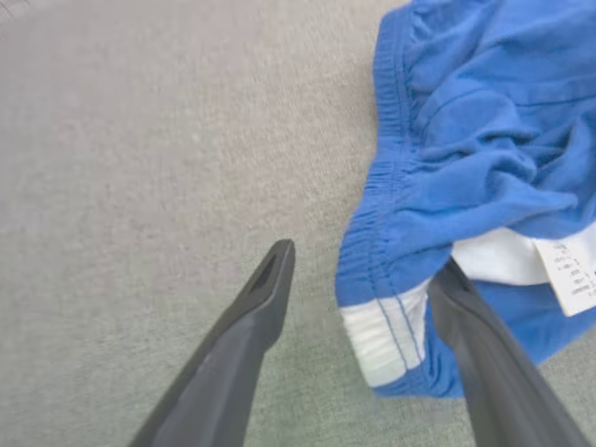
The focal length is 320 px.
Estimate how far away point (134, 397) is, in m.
0.127
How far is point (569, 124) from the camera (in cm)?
12.8
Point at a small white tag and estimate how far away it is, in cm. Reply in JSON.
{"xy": [573, 279], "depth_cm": 10.2}
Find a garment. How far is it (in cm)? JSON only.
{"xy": [573, 109], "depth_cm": 13.1}
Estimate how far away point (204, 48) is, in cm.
21.4
